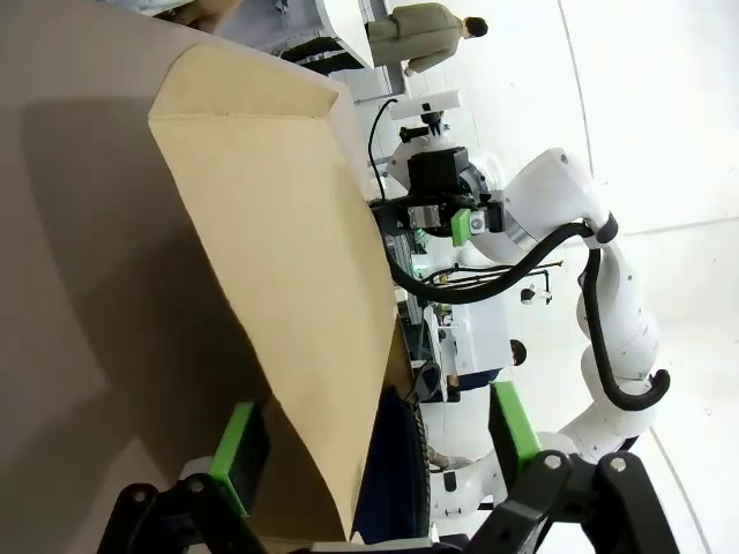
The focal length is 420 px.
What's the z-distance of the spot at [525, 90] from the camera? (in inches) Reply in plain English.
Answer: The spot at [525, 90] is at a depth of 133.5 in.
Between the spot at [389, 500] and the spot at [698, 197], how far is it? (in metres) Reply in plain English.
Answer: In the real scene, the spot at [698, 197] and the spot at [389, 500] are separated by 4.705 m, point to point.
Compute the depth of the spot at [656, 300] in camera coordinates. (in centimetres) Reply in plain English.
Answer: From the viewpoint of this photo, the spot at [656, 300] is 383.6 cm away.
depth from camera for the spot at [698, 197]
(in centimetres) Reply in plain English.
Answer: The camera sees the spot at [698, 197] at a depth of 334.9 cm.
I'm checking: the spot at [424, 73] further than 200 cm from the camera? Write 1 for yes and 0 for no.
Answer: 1
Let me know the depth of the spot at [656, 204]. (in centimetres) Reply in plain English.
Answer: The spot at [656, 204] has a depth from the camera of 350.5 cm.
